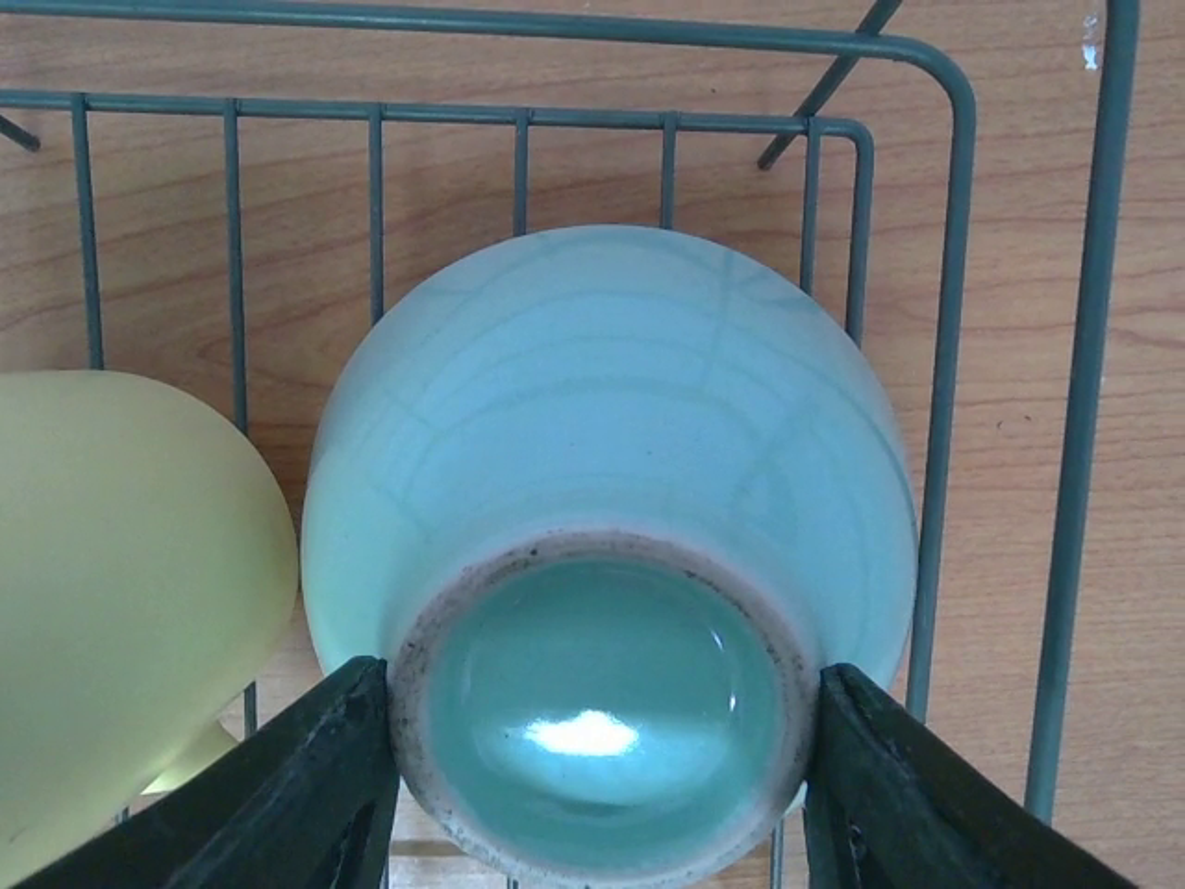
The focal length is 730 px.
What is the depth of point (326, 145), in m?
0.171
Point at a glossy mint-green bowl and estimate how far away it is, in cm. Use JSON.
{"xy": [611, 504], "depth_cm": 8.1}
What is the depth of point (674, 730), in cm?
8.8
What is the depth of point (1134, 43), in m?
0.095
